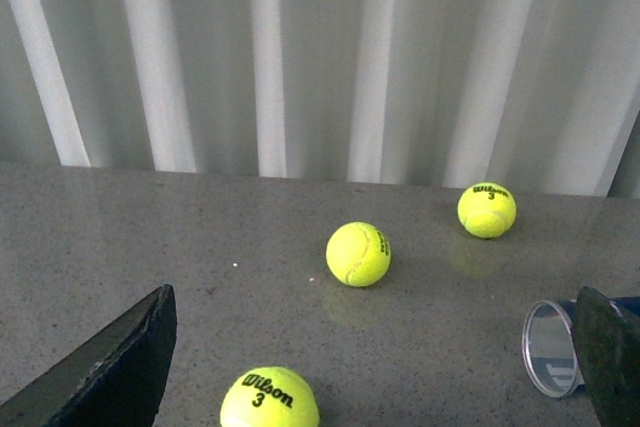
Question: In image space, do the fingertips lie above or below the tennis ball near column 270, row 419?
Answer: above

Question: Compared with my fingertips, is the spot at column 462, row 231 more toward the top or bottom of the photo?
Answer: top

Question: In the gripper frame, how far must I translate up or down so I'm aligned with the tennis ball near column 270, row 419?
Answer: down: 207 millimeters

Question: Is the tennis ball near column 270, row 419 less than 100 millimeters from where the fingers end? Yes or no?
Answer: no

